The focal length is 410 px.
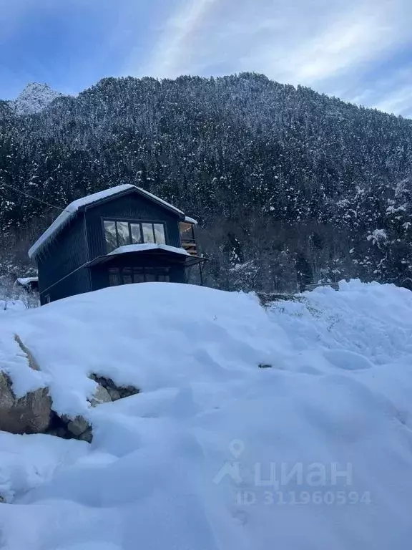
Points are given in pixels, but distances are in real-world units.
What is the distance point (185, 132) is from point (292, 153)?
19420mm

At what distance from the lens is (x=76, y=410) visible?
18.0 feet

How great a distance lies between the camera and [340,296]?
40.7ft

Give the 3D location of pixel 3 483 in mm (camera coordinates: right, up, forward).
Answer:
(-2069, -2127, 4160)

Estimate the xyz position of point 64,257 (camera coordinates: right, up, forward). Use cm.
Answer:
(-769, 95, 2202)

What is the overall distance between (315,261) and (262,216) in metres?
11.0

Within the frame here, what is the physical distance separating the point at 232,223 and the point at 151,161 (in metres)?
18.0

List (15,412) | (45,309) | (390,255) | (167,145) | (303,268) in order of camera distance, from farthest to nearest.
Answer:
1. (167,145)
2. (303,268)
3. (390,255)
4. (45,309)
5. (15,412)

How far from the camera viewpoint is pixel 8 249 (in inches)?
1775

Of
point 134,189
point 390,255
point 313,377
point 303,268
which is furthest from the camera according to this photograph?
point 303,268

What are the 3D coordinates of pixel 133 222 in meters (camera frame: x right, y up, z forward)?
(-3.69, 2.67, 20.64)

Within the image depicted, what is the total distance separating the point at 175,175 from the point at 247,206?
1227 centimetres

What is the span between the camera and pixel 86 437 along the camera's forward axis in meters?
5.30

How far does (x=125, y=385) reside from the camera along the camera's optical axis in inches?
259

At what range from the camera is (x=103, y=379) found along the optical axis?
6668 millimetres

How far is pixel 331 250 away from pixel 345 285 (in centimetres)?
3557

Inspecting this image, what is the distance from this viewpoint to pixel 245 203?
53.9 meters

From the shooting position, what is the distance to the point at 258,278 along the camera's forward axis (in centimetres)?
4084

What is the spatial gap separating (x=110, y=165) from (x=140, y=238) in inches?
1674

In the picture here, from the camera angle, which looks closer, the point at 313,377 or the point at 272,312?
the point at 313,377

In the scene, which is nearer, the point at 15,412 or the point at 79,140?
the point at 15,412

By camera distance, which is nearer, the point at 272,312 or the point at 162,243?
the point at 272,312

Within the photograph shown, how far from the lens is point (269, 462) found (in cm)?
439
